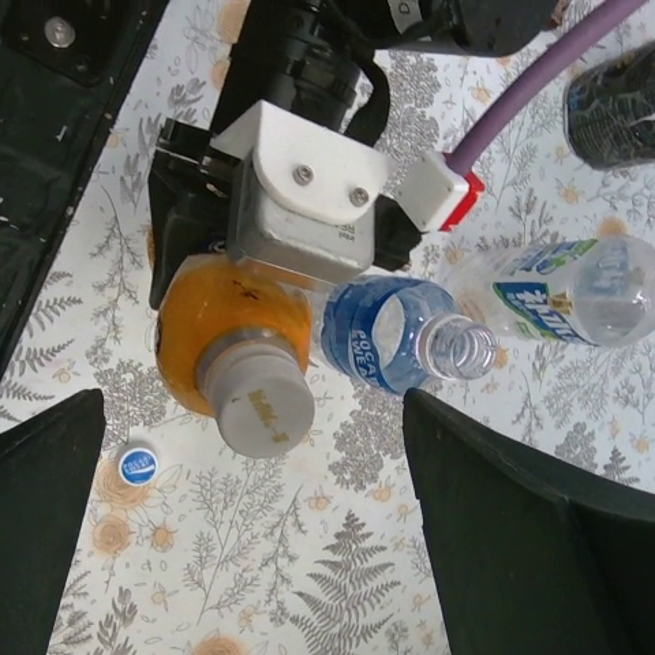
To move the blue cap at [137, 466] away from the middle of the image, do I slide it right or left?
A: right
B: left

B

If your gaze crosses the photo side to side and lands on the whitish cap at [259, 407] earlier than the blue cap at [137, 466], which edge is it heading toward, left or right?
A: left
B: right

A

